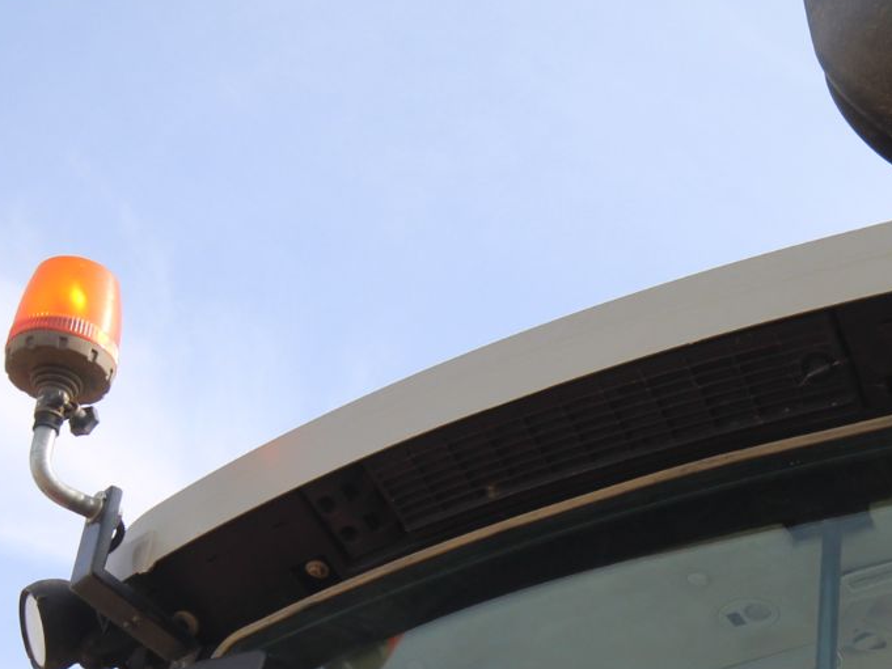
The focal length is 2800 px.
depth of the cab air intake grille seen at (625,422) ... 366 centimetres
